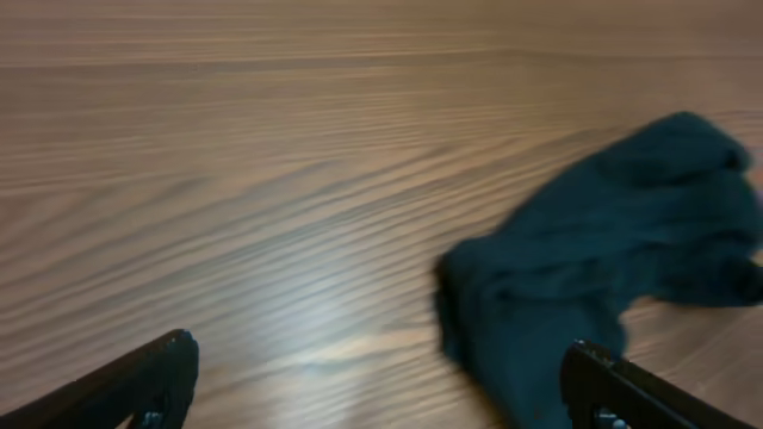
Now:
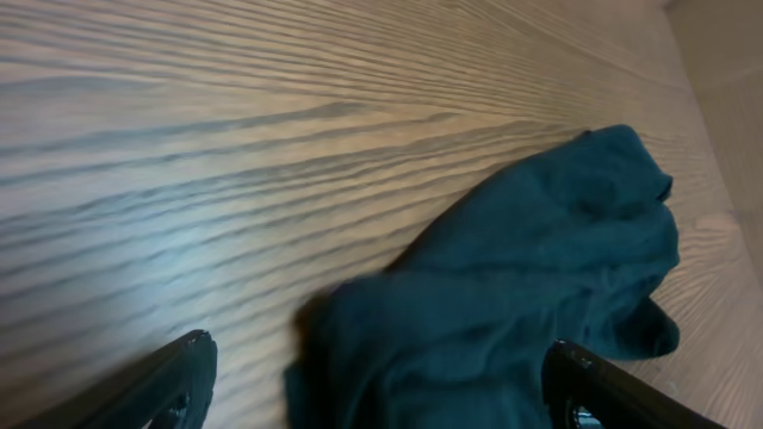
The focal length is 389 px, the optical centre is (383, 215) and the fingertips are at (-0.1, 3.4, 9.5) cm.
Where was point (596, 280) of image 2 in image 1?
[654, 234]
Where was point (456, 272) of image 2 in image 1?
[527, 237]
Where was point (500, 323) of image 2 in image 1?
[563, 265]
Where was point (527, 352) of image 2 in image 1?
[594, 287]
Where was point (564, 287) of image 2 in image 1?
[622, 241]
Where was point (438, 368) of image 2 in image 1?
[522, 290]
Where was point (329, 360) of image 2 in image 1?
[455, 286]
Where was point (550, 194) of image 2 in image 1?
[605, 178]
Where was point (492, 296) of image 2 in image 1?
[554, 249]
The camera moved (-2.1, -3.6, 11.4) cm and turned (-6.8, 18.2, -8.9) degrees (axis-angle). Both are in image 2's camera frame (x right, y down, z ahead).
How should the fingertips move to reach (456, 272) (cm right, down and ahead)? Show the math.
Same point in image 1: (527, 237)
Lens distortion: small
Without the rotation = (527, 237) rotated by (6.8, -18.2, 8.9) degrees = (396, 202)
Disparity in y = 202 - 272 = -70 px
Pixels from centre = 202 - 215 = -13 px
Depth = (focal length × move down - pixels from centre × move ahead) / disparity = (389 × (-3.6) - (-13) × 11.4) / (-70) = (-1400.4 - (-148.2)) / (-70) = -1252.2 / (-70) = 17.9 cm
Right of the camera = (x - centre x) × depth / focal length = (456 - 383) × 17.9 / 389 = 3.4 cm
Down from the camera = (y - centre y) × depth / focal length = (272 - 215) × 17.9 / 389 = 2.6 cm
From the fingertips = (right, down, depth) - fingertips = (3.4, 2.6, 17.9) - (-0.1, 3.4, 9.5) = (3.5, -0.8, 8.4) cm
Is that point where the fingertips would close? no
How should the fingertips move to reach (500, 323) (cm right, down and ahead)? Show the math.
Same point in image 1: (563, 265)
Lens distortion: small
Without the rotation = (563, 265) rotated by (6.8, -18.2, 8.9) degrees = (422, 232)
Disparity in y = 232 - 323 = -91 px
Pixels from centre = 232 - 215 = 17 px
Depth = (focal length × move down - pixels from centre × move ahead) / disparity = (389 × (-3.6) - 17 × 11.4) / (-91) = (-1400.4 - 193.8) / (-91) = -1594.2 / (-91) = 17.5 cm
Right of the camera = (x - centre x) × depth / focal length = (500 - 383) × 17.5 / 389 = 5.3 cm
Down from the camera = (y - centre y) × depth / focal length = (323 - 215) × 17.5 / 389 = 4.9 cm
From the fingertips = (right, down, depth) - fingertips = (5.3, 4.9, 17.5) - (-0.1, 3.4, 9.5) = (5.4, 1.5, 8.0) cm
Is that point where the fingertips would close? no
